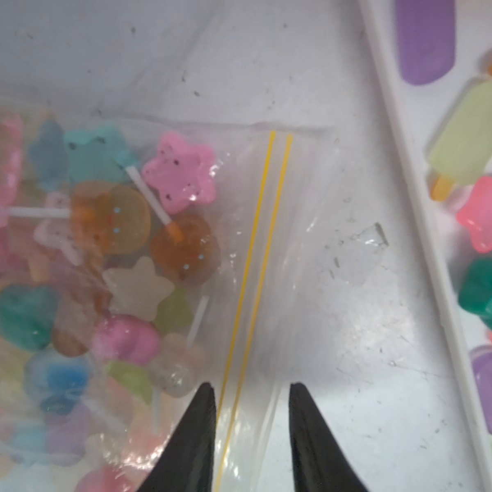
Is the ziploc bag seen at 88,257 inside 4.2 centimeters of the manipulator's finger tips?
No
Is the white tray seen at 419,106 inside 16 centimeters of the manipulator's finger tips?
Yes
